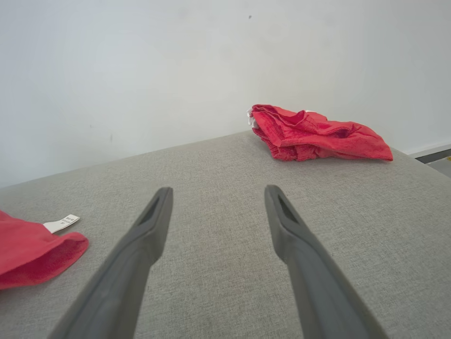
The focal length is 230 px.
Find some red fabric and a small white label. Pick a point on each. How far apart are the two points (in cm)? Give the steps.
Red fabric: at (303, 138), depth ≈ 28.3 cm
Small white label: at (58, 225), depth ≈ 26.0 cm
Offset across the image ≈ 30.8 cm
Depth offset = 28.3 − 26.0 = 2.3 cm
Total distance = √(offset across the image² + depth offset²) = √(30.8² + 2.3²) = 30.9 cm
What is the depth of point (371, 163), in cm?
30.3
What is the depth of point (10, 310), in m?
0.185
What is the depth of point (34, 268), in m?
0.195
